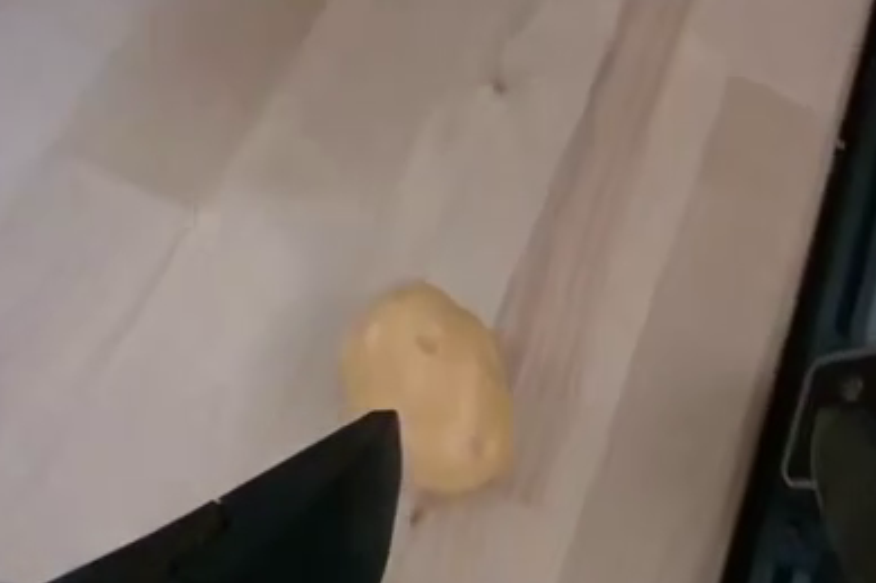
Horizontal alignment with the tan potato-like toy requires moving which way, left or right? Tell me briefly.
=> For the tan potato-like toy, it's left.
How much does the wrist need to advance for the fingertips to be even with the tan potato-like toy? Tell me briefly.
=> Estimated 77 millimetres.
